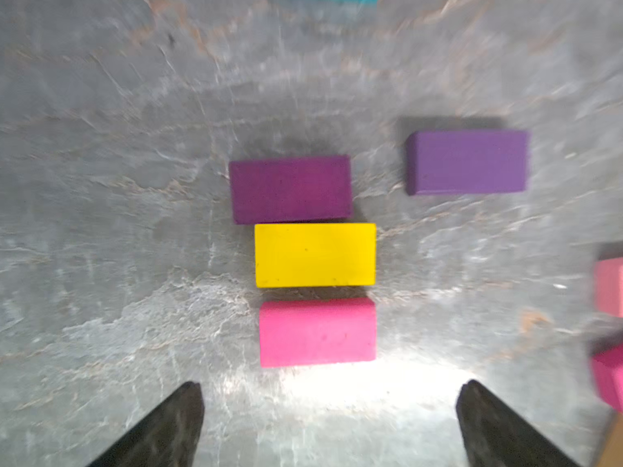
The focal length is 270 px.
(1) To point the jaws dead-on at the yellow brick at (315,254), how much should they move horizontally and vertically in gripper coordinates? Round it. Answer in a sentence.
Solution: You'd move 0.01 meters left and 0.02 meters up.
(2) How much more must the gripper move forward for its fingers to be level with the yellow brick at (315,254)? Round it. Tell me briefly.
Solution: The yellow brick at (315,254): 0.05 meters.
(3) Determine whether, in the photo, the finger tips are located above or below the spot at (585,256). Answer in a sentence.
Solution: In the photo, the finger tips are below the spot at (585,256).
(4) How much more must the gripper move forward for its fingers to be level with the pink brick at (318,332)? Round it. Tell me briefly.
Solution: The pink brick at (318,332): 0.04 meters.
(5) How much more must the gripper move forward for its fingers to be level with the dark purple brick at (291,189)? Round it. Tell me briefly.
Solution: The dark purple brick at (291,189): 0.07 meters.
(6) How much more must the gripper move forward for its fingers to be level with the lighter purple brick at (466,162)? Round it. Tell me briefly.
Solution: The lighter purple brick at (466,162): 0.07 meters.
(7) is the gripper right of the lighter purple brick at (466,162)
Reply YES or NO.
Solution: NO
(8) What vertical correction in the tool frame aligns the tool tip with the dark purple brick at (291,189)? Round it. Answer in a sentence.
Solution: Move 0.05 meters up.
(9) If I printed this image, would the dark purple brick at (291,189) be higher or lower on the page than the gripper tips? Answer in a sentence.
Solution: In the image, the dark purple brick at (291,189) appears higher than the gripper tips.
